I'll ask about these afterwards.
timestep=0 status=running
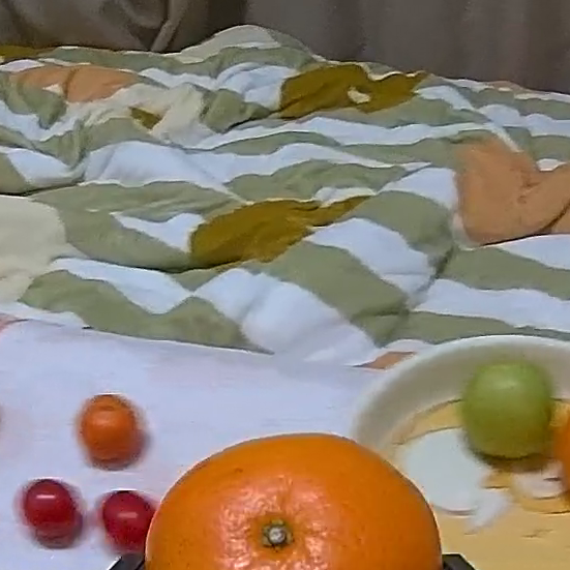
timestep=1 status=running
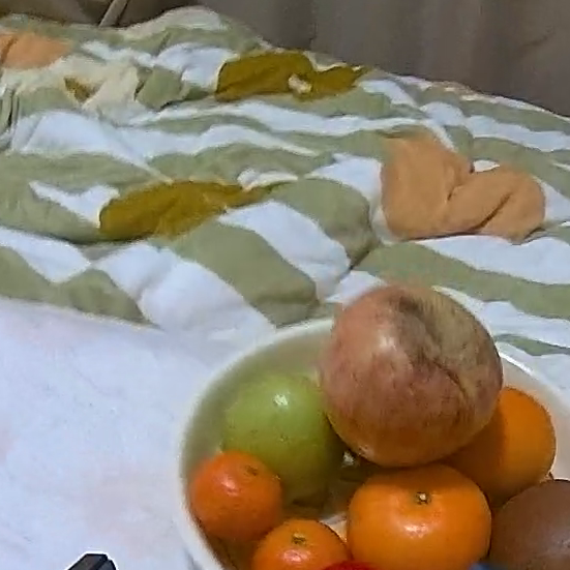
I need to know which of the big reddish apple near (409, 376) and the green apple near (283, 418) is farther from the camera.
The green apple.

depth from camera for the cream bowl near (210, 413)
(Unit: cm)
35 centimetres.

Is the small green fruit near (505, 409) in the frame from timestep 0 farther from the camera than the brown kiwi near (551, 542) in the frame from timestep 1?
Yes.

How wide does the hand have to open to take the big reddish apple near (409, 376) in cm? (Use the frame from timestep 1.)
7 centimetres.

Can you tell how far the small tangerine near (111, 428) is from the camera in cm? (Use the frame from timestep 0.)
40 centimetres.

